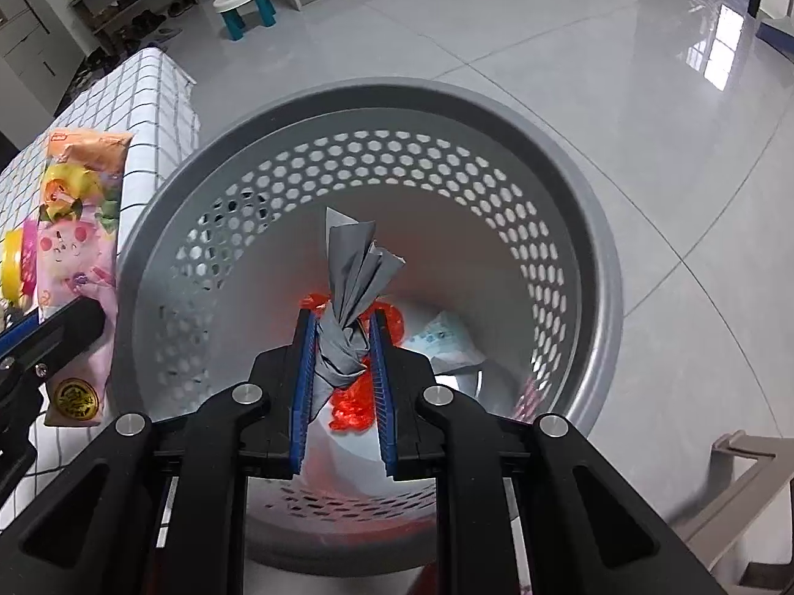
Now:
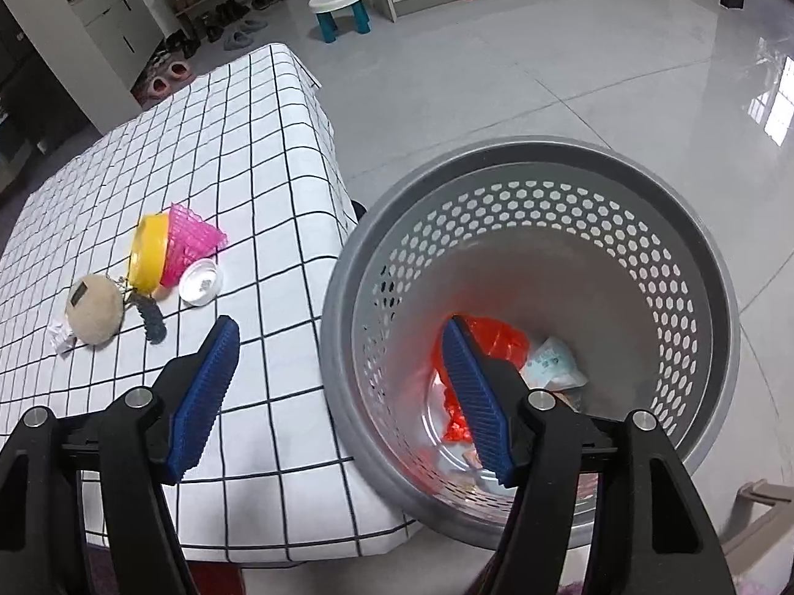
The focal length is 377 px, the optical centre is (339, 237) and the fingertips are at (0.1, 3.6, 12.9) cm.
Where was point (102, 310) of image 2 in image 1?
out of view
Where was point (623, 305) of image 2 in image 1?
[501, 268]
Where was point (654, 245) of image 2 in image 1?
[517, 198]
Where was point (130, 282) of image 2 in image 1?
[4, 296]
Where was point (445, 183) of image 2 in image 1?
[258, 139]
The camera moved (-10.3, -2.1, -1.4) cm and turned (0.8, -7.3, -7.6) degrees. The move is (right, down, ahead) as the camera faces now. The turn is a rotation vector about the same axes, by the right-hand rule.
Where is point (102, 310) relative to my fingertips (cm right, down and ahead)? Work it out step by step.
Same point in image 1: out of view, so can't triangulate
Depth ≈ 28.4 cm
Right of the camera ≈ -21.2 cm
Down from the camera ≈ 6.5 cm
Offset = (right, down, depth) - fingertips = (-21.2, 6.5, 28.4) - (0.1, 3.6, 12.9) = (-21.3, 2.9, 15.5) cm
Between the fingers? no
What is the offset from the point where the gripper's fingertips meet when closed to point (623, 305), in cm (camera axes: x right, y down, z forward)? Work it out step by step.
Same point in image 1: (501, 268)
Lens distortion: too large to triangulate
Depth ≈ 25.0 cm
Right of the camera ≈ 24.2 cm
Down from the camera ≈ 5.8 cm
Offset = (right, down, depth) - fingertips = (24.2, 5.8, 25.0) - (0.1, 3.6, 12.9) = (24.1, 2.2, 12.1) cm
Between the fingers? no
